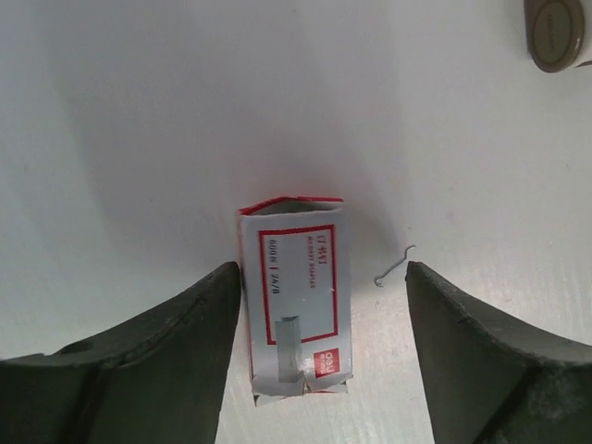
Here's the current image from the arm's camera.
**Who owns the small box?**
I can't tell from the photo who owns it.

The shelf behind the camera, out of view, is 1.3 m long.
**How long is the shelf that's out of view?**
The shelf is 1.3 m long.

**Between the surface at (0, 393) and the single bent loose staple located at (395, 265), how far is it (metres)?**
0.130 m

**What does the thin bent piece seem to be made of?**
Metal wire

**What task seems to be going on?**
The gripper seems to be reaching down to pick up something from the pale surface.

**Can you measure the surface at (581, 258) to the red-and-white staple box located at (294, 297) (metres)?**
0.121 m

